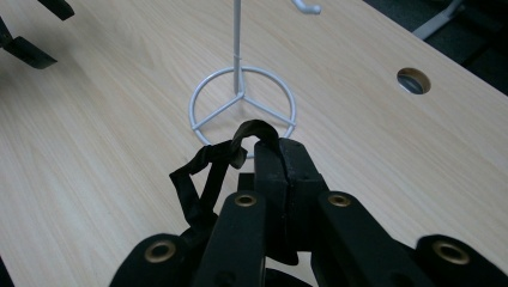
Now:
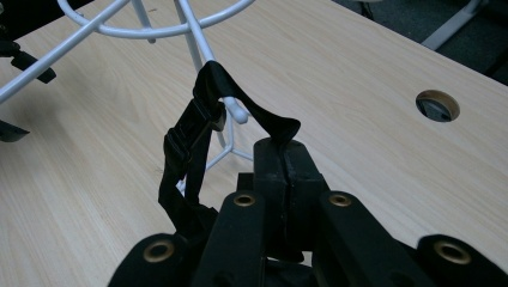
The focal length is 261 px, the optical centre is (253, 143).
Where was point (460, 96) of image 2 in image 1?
[434, 76]
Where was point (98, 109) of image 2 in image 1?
[114, 53]
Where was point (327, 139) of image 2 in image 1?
[323, 98]
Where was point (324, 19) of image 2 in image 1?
out of view
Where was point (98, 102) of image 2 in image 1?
[113, 46]
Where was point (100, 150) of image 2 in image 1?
[117, 89]
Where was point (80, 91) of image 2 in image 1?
[94, 34]
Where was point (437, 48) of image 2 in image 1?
hidden
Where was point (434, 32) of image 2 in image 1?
[415, 30]
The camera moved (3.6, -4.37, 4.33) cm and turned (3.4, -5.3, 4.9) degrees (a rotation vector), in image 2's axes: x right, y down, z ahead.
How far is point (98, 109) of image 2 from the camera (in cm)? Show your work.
Same point in image 1: (114, 53)
Lens distortion: small
With the camera's turn undone = (114, 53) rotated by (-3.4, 5.3, -4.9) degrees = (140, 84)
Shift in x = 140 - 98 = 42 px
Pixels from centre = 140 - 253 = -113 px
Depth = (focal length * move right - pixels from centre * move ahead) / shift = (261 * 3.6 - (-113) * 4.33) / 42 = (939.6 - (-489.29)) / 42 = 1428.89 / 42 = 34.0 cm
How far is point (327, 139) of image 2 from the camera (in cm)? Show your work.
Same point in image 1: (323, 98)
Lens distortion: small
With the camera's turn undone = (323, 98) rotated by (-3.4, 5.3, -4.9) degrees = (345, 106)
Shift in y = 106 - 139 = -33 px
Pixels from centre = 106 - 143 = -37 px
Depth = (focal length * move down - pixels from centre * move ahead) / shift = (261 * (-4.37) - (-37) * 4.33) / (-33) = (-1140.57 - (-160.21)) / (-33) = -980.36 / (-33) = 29.7 cm
